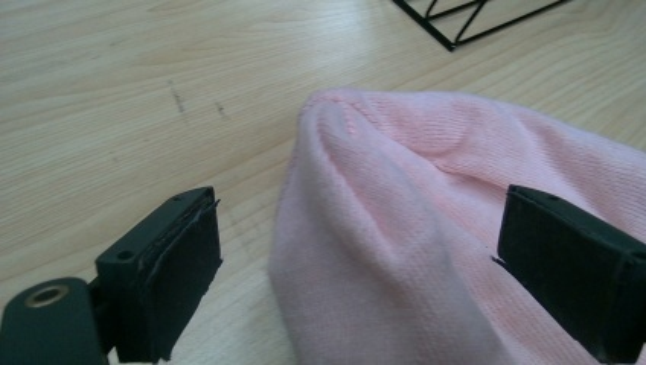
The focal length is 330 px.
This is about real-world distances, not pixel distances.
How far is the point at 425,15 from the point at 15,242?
28.6cm

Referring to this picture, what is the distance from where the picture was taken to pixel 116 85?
20.7 cm

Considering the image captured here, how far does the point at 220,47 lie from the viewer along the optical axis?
8.95 inches

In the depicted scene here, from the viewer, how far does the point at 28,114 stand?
0.193 meters

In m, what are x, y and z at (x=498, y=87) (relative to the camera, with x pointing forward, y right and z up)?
(0.215, 0.114, 0.062)

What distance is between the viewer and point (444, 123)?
0.172 metres

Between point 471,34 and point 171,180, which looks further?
point 471,34

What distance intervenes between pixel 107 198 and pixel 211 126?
0.065 m

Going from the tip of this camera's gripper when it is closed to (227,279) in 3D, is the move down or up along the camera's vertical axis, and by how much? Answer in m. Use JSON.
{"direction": "down", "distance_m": 0.036}

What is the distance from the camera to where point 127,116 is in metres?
0.195

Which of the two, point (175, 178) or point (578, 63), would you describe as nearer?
point (175, 178)

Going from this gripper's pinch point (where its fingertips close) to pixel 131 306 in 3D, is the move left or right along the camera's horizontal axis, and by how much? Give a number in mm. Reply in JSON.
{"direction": "left", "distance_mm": 45}

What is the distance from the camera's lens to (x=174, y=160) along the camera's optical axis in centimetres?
18.0

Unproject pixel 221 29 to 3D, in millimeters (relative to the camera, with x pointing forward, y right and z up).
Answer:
(237, -73, 110)

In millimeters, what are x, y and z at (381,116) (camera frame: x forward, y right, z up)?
(173, 30, 35)

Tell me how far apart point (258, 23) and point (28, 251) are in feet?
0.641

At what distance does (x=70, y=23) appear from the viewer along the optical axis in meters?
0.235

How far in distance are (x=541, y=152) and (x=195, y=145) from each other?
0.185 m

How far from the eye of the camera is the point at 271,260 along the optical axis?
0.505ft

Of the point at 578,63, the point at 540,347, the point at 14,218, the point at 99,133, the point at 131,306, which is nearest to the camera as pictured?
the point at 131,306

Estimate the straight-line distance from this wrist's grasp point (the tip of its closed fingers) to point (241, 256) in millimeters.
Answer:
69

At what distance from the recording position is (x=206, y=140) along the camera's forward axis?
0.616 ft

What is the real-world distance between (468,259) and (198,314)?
0.119 meters

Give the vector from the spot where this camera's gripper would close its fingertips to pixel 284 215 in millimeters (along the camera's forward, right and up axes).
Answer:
(49, -29, -9)

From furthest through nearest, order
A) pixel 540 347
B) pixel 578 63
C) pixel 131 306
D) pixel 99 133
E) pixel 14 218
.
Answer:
1. pixel 578 63
2. pixel 99 133
3. pixel 14 218
4. pixel 540 347
5. pixel 131 306

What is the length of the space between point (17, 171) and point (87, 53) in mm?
93

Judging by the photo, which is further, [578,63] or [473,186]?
[578,63]
